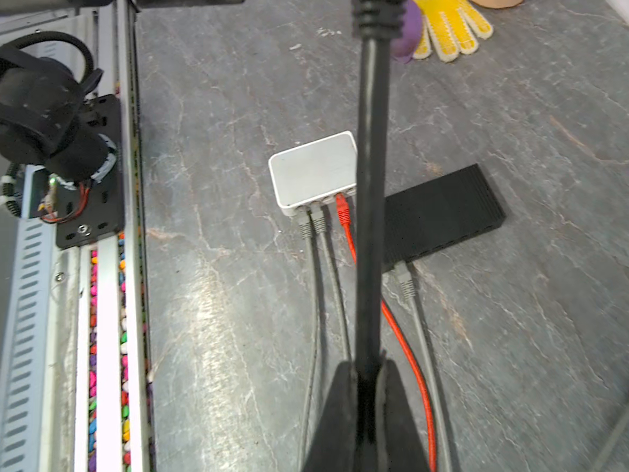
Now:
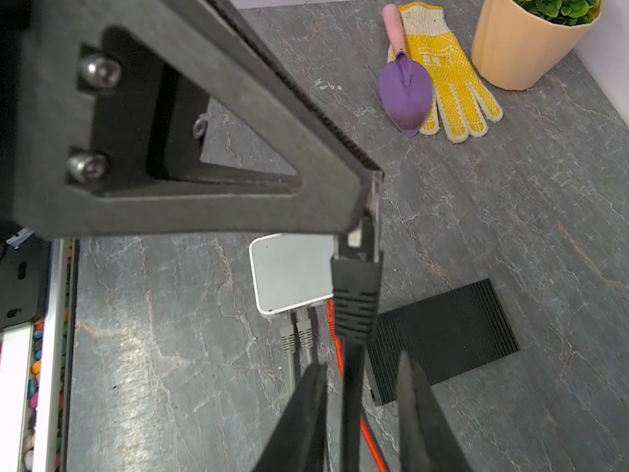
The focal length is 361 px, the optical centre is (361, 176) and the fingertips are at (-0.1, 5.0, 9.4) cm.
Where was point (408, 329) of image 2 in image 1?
[407, 209]
